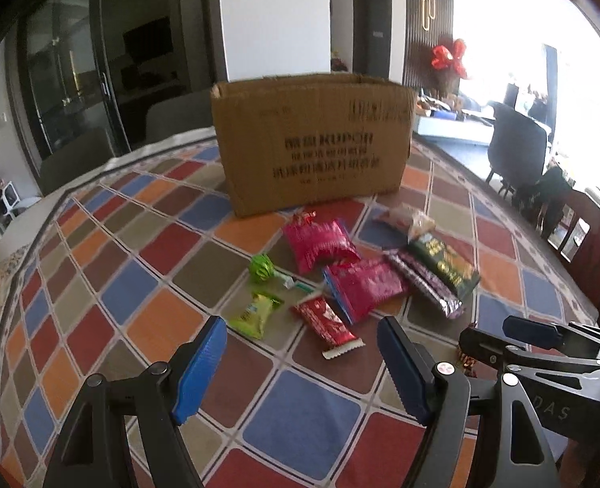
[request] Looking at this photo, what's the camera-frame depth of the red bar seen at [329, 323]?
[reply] 18.0 cm
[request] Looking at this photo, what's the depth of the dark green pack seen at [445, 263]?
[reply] 22.5 cm
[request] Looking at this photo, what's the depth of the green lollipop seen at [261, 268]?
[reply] 21.7 cm
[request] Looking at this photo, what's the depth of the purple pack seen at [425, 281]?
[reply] 20.0 cm
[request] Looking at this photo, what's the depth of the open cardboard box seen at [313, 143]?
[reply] 24.9 cm
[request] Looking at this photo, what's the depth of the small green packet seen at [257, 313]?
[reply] 19.3 cm
